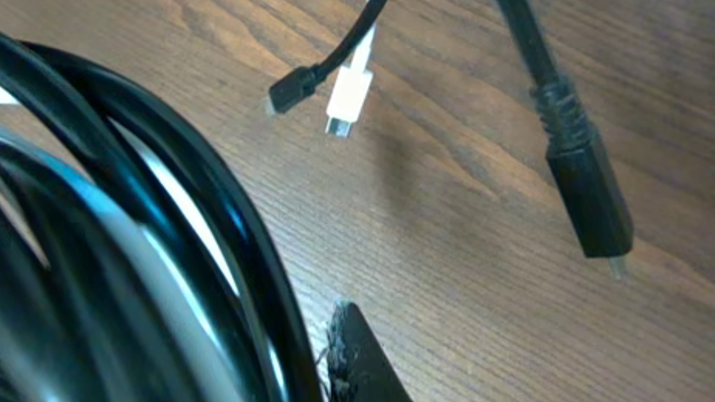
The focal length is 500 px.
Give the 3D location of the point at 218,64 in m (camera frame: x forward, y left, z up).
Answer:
(0.282, 0.081, 0.080)

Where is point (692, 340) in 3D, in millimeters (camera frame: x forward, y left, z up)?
(252, -154, -64)

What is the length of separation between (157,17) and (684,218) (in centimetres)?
30.3

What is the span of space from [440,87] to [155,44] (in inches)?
6.66

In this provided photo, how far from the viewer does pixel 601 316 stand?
0.840ft

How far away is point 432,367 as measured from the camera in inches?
10.23

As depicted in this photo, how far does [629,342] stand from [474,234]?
3.37 inches

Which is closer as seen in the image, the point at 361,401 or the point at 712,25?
the point at 361,401

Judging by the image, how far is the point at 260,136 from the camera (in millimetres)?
277

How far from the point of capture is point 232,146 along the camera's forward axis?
0.278m

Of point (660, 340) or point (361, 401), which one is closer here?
point (361, 401)

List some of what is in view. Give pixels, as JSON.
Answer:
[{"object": "white cable", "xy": [345, 98]}, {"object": "black cable", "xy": [149, 207]}]

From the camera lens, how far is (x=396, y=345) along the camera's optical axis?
0.860 ft

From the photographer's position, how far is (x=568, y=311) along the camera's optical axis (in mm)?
257

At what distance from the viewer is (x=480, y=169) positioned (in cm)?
26.6

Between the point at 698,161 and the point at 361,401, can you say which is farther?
the point at 698,161

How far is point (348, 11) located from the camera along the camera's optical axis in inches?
10.97

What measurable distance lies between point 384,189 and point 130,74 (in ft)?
0.547
